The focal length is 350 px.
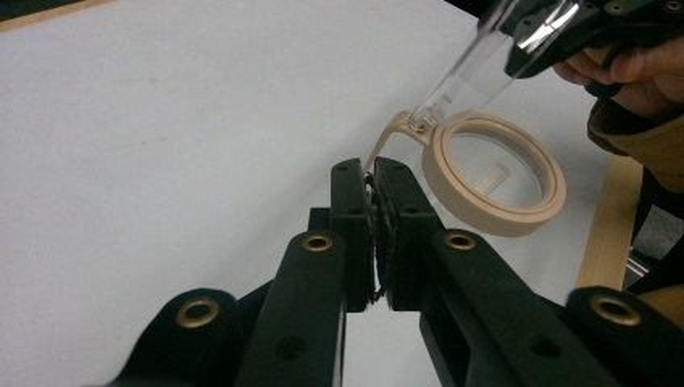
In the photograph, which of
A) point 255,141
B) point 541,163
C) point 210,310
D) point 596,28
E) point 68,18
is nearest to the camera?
point 210,310

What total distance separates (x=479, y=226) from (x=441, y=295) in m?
0.118

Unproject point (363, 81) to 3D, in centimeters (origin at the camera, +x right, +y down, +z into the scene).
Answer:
(2.3, -11.8, 36.9)

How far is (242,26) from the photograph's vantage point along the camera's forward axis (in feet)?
1.243

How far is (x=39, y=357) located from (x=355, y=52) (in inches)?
14.56

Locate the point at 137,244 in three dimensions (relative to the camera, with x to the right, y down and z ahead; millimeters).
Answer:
(-127, 31, 217)

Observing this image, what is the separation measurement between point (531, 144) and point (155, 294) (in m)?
0.242

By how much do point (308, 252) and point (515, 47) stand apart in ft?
0.484

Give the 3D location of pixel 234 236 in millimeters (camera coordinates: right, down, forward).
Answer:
(-72, 28, 235)

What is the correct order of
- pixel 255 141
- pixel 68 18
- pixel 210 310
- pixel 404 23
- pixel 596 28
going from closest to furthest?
pixel 210 310, pixel 596 28, pixel 255 141, pixel 68 18, pixel 404 23

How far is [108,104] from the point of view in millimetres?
276

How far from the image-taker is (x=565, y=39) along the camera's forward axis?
16.5 centimetres

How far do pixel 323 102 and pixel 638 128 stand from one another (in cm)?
25.4

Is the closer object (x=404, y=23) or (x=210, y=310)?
(x=210, y=310)

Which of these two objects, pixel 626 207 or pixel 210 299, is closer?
pixel 210 299

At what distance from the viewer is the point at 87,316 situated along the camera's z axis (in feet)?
0.616

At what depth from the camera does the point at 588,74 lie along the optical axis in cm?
22.7

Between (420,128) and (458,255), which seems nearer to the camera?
(458,255)

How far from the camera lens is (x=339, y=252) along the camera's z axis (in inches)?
2.86

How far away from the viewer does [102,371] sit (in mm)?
175

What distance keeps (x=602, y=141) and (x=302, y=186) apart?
24.5cm

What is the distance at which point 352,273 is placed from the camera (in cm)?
8.3

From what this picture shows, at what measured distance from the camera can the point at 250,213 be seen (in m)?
0.247
